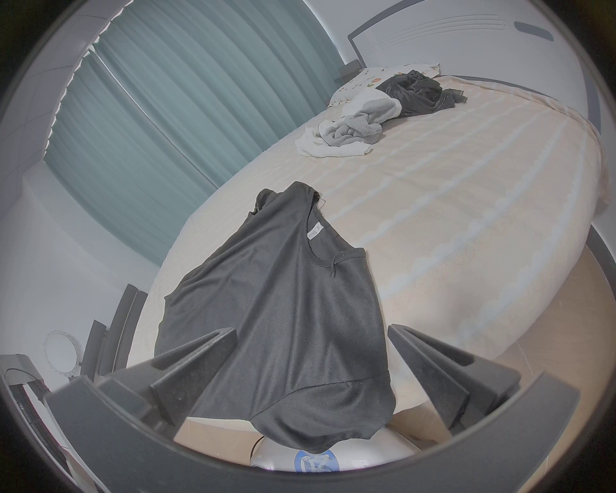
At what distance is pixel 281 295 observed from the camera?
23.0 cm

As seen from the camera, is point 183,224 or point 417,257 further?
point 183,224

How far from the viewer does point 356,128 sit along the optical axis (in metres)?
0.34

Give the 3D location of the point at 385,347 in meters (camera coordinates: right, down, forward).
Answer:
(0.072, 0.094, 0.131)

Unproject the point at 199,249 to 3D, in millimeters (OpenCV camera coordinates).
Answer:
(-424, 15, 579)

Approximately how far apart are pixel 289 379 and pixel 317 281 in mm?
122

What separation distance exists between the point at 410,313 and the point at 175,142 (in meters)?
1.98

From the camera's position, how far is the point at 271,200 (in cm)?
40.8

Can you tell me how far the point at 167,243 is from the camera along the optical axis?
72.46 inches

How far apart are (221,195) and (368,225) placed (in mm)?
1045

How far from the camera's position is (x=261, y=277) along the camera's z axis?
0.897ft

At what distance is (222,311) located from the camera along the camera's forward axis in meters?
0.28

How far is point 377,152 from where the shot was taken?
1.078ft

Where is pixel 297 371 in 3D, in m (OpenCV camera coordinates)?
(-0.011, 0.134, 0.152)

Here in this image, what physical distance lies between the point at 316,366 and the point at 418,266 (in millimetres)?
150

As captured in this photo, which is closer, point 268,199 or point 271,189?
point 268,199

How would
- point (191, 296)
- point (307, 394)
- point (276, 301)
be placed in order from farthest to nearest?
1. point (191, 296)
2. point (276, 301)
3. point (307, 394)

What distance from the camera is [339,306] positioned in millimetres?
178

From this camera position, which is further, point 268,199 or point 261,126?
point 261,126

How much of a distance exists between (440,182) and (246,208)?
1.733ft

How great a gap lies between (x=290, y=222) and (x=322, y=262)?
0.425 ft

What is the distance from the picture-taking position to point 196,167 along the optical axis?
1.36 meters

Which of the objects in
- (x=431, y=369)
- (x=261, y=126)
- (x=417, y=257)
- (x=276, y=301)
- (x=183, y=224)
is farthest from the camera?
(x=183, y=224)
